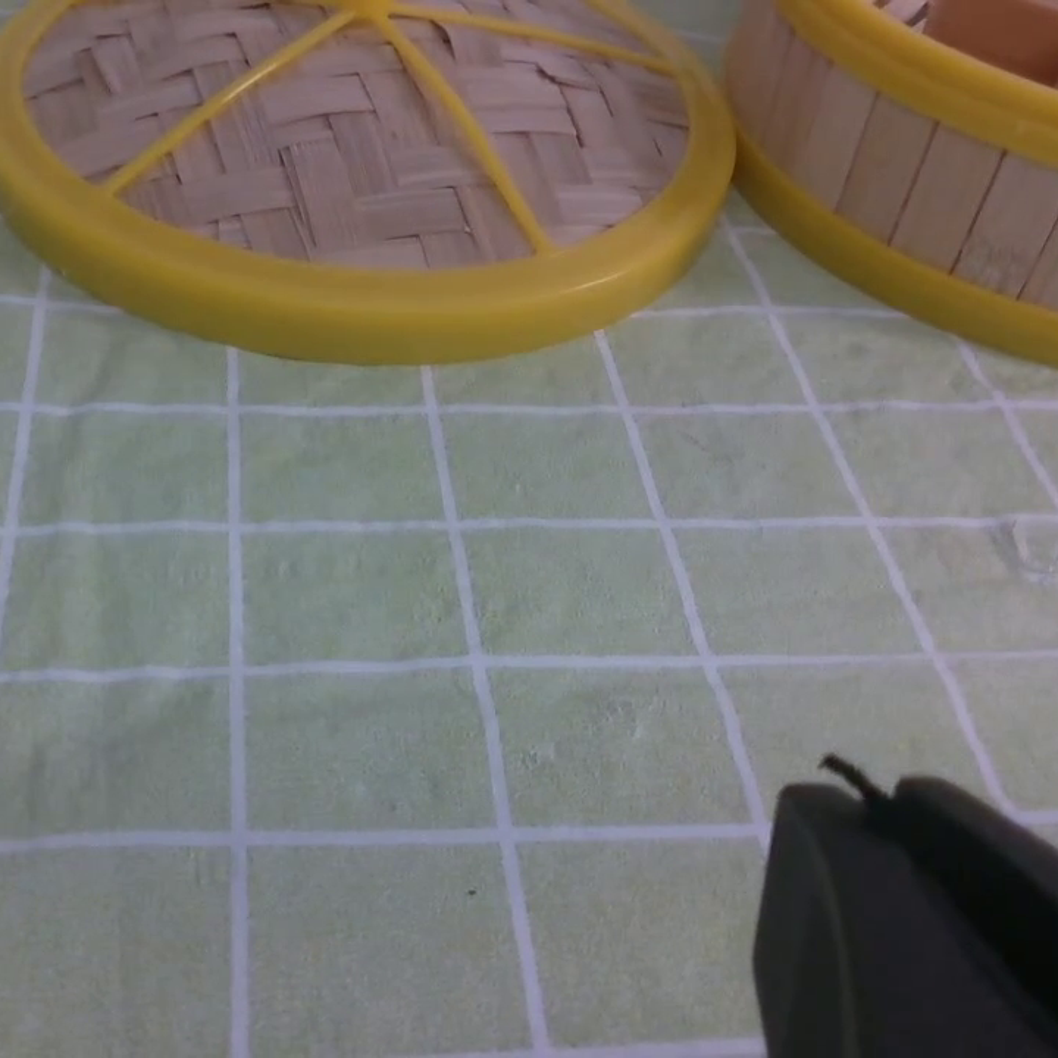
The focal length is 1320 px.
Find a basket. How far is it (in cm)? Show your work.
Location: (1055, 222)
Edge pixels: (965, 337), (1051, 88)
Size in pixels = √((1051 − 965)² + (337 − 88)²) = 263 px
Physical size ≈ 6.6 cm
Distance from the camera = focal length × physical size / size in pixels = 1320 × 6.6 / 263 = 33.1 cm
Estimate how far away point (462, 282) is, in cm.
32.5
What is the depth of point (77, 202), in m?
0.334
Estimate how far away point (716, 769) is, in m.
0.248
